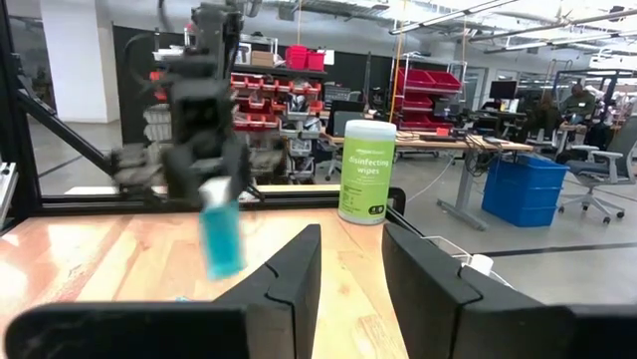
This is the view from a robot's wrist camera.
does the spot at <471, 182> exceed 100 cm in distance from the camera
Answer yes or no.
yes
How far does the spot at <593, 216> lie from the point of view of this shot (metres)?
about 3.392 m
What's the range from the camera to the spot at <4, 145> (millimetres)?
about 570 mm
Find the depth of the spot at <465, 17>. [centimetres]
about 517.8 cm
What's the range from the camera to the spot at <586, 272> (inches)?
about 89.0 in
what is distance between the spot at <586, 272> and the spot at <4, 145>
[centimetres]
about 306.2 cm
